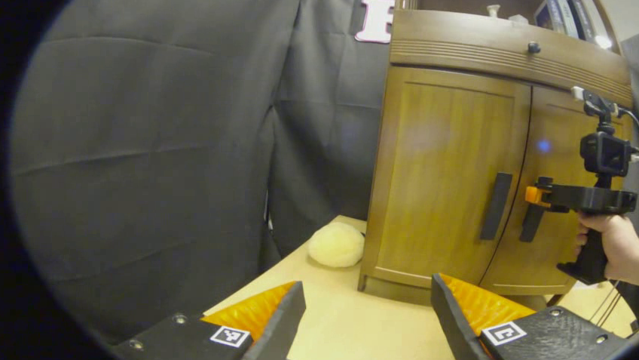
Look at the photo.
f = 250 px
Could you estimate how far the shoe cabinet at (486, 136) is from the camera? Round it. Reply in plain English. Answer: Looking through the camera, the shoe cabinet at (486, 136) is about 36 cm away.
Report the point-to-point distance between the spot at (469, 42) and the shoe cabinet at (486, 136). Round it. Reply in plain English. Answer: The straight-line distance between the spot at (469, 42) and the shoe cabinet at (486, 136) is 22 cm.
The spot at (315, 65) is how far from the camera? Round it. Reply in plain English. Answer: The spot at (315, 65) sits 95 cm from the camera.
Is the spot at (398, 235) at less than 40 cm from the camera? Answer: No
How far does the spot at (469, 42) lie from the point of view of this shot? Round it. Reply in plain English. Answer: The range from the camera to the spot at (469, 42) is 33 cm.
